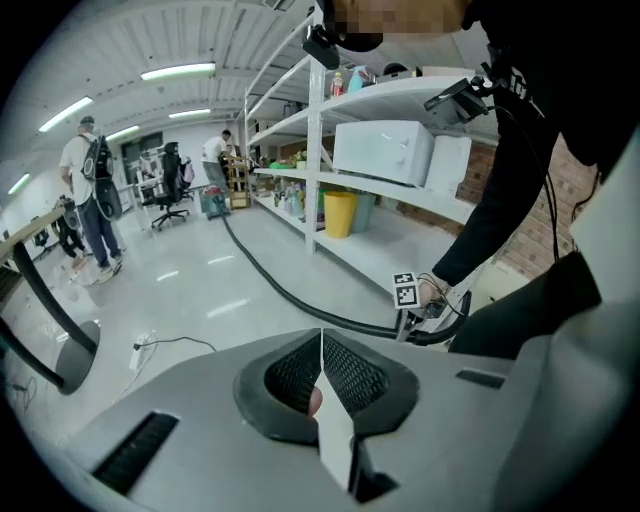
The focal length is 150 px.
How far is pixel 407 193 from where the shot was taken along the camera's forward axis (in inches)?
20.96

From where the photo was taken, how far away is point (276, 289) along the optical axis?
84.6 cm

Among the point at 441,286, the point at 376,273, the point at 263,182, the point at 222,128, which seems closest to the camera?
the point at 441,286

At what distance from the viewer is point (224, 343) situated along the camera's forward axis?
0.55 meters

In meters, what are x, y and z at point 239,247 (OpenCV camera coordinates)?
(-0.719, -0.071, 1.230)

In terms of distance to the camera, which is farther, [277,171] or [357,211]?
[277,171]

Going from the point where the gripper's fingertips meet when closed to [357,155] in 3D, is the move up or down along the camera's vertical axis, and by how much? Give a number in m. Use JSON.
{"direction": "up", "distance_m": 0.556}

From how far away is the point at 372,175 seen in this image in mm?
659

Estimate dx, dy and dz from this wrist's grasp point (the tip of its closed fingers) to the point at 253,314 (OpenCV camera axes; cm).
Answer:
(-35.1, 24.4, 58.8)

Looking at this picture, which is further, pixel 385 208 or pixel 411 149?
pixel 385 208

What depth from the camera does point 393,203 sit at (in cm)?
122.9

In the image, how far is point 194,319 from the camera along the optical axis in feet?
2.01

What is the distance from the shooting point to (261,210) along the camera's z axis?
2175 mm

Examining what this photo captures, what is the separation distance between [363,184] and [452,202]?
40.2 centimetres

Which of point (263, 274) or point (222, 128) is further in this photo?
point (222, 128)

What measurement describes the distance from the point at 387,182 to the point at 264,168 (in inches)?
66.78

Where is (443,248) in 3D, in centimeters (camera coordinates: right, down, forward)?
(93.7, -5.5, 98.2)

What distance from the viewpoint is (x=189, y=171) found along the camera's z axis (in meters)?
2.62

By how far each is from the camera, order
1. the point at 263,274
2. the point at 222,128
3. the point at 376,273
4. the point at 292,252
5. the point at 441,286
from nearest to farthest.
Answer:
the point at 441,286 → the point at 376,273 → the point at 263,274 → the point at 292,252 → the point at 222,128

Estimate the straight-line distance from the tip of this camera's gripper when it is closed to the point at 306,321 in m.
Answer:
0.65

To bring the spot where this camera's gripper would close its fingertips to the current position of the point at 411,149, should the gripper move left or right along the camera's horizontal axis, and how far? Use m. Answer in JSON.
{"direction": "right", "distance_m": 0.345}

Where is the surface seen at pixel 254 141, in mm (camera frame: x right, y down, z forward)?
(-914, -1557, 1674)

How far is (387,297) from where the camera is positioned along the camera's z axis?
0.85 meters

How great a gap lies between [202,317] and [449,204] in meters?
1.19

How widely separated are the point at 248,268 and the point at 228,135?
3.24 m

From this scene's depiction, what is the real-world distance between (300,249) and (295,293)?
497mm

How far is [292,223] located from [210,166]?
2.74 m
